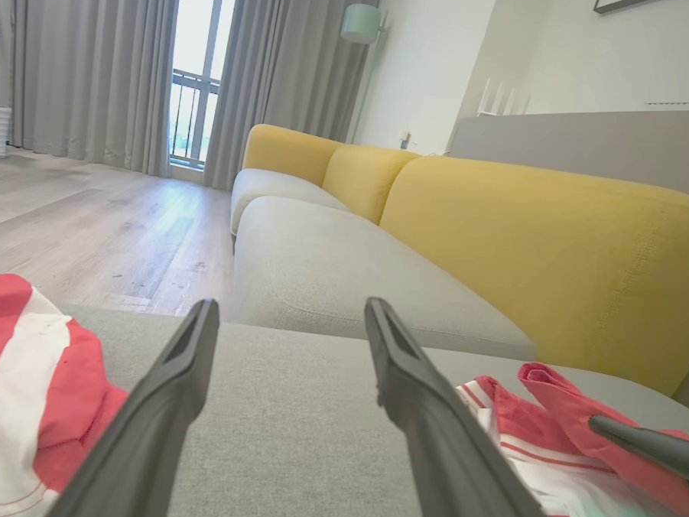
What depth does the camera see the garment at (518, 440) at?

About 30.6 cm from the camera.

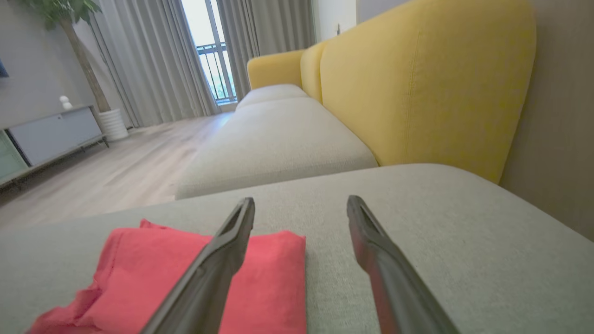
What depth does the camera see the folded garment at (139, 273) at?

About 21.1 cm from the camera.

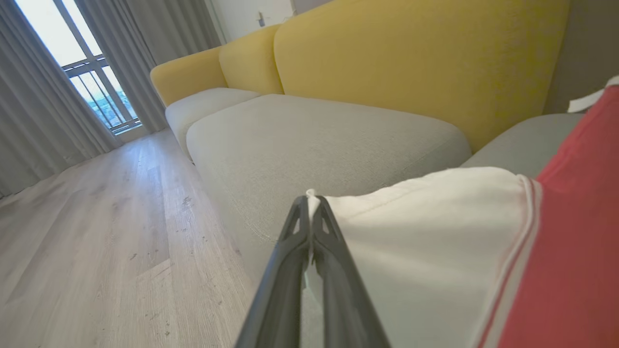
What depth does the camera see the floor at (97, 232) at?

About 121.4 cm from the camera.

